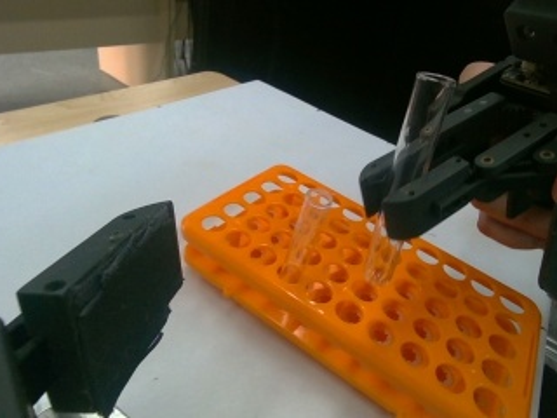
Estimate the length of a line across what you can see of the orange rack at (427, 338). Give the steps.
True size ≈ 24.3 cm
Opposite edges: (197, 209), (532, 395)
Size in the image = √((532 − 197)² + (395 − 209)²) = 383 px
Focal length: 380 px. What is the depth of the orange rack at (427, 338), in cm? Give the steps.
Depth = focal length × true size / size in the image = 380 × 24.3 / 383 = 24.1 cm
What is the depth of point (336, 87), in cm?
126.0
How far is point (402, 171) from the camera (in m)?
0.160
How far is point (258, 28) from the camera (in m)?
1.375
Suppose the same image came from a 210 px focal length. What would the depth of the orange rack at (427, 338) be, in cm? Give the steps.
Depth = focal length × true size / size in the image = 210 × 24.3 / 383 = 13.3 cm
